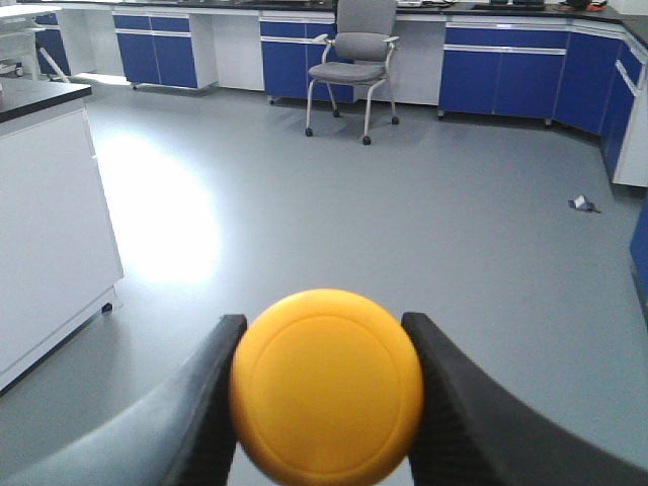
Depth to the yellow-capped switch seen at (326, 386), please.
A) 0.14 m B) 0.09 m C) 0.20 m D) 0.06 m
B
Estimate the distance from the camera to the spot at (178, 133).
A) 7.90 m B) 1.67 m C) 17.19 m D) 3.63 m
D
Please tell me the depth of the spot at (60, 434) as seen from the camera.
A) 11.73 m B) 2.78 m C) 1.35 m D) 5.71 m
C
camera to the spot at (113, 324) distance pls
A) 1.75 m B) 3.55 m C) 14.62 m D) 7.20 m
A
